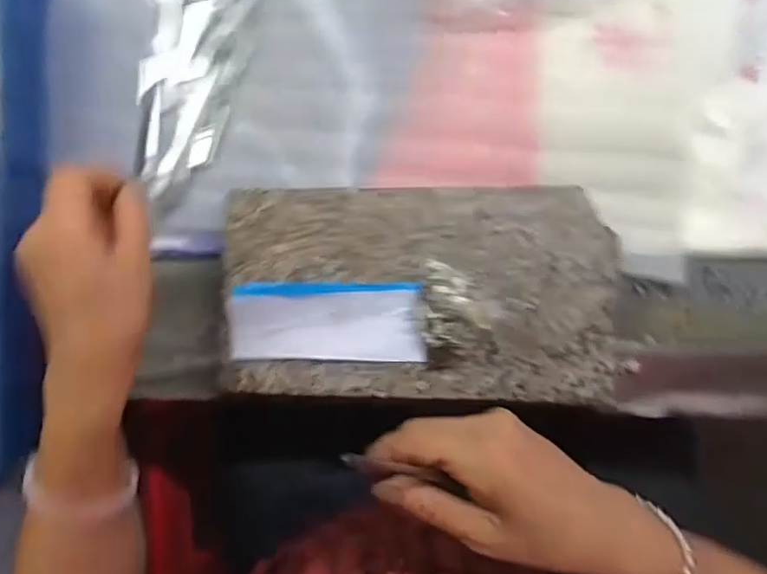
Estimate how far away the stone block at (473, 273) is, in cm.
37.9
